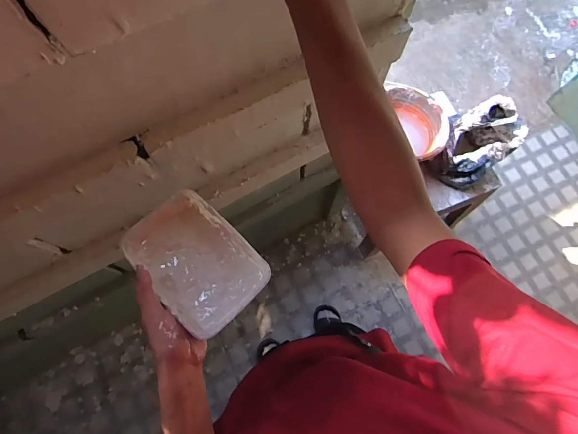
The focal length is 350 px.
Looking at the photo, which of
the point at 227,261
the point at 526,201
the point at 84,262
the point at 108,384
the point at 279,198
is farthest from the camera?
the point at 526,201

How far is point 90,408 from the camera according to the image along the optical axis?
4.455ft

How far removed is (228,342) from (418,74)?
5.692 feet

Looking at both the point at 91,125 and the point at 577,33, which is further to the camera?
the point at 577,33

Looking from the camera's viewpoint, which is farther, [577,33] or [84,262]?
[577,33]

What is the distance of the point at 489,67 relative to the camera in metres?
1.927

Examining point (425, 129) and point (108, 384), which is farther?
point (108, 384)

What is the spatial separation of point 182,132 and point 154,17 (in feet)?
0.690

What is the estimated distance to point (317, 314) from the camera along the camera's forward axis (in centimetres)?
150.1

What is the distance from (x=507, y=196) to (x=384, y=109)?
5.533 ft

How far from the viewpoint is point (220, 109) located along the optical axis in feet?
1.871

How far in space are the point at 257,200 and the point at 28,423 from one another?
1250 mm

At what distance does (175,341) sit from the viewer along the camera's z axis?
0.371 meters

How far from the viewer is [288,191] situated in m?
1.093

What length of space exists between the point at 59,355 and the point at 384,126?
1.606 m

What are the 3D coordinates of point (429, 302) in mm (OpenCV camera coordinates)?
(115, 70, 283)

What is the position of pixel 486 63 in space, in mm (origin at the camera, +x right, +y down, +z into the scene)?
(1110, -860, 1938)

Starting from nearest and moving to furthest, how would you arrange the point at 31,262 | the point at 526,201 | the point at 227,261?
1. the point at 227,261
2. the point at 31,262
3. the point at 526,201

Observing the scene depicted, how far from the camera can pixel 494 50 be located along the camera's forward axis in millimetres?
1961

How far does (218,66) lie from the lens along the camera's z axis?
0.515 meters

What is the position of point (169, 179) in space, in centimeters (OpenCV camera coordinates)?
(-22.5, -7.0, 65.1)

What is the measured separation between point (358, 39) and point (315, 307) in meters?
1.381

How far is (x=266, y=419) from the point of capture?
1.384 ft
